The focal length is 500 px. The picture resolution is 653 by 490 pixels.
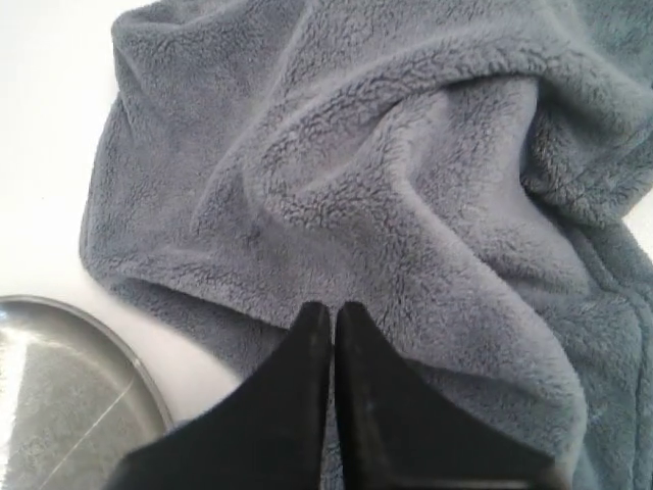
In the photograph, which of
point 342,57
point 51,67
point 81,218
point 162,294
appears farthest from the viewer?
point 51,67

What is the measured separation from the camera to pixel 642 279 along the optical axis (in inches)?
8.04

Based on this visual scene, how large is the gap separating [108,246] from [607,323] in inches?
9.44

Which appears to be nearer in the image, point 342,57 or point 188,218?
point 342,57

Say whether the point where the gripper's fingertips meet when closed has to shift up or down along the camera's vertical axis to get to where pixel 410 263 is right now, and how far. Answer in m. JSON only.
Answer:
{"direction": "up", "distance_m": 0.021}

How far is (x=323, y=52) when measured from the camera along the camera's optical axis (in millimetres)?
191

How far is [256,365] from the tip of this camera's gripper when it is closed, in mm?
129

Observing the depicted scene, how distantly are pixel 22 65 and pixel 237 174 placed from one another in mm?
269

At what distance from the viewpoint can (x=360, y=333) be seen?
0.098m

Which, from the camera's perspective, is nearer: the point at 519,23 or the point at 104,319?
the point at 519,23

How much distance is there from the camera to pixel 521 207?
7.39 inches

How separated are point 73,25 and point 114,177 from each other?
6.19 inches

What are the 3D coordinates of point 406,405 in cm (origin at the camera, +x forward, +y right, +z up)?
(7.2, 1.2, -2.6)

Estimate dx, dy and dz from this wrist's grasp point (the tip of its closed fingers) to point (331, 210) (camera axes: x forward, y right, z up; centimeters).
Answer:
(4.8, 0.0, 3.8)

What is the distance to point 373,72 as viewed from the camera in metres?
0.169

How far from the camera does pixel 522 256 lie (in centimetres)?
17.9

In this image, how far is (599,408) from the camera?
0.203 metres

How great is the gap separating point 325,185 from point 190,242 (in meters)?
0.112

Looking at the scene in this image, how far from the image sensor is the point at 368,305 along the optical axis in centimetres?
18.3

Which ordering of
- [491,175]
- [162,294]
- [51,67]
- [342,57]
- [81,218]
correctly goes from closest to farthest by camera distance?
[491,175], [342,57], [162,294], [81,218], [51,67]

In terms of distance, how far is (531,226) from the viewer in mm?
183

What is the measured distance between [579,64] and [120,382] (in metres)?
0.255

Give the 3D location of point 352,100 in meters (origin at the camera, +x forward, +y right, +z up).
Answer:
(0.170, 0.009, 0.042)

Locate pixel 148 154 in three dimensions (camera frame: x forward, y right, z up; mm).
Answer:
(293, -103, 40)

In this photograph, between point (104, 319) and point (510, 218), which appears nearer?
point (510, 218)

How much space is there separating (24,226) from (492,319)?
30.1 centimetres

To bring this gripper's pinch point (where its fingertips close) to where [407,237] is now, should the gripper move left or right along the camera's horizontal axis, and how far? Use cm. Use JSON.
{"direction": "right", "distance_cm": 2.4}
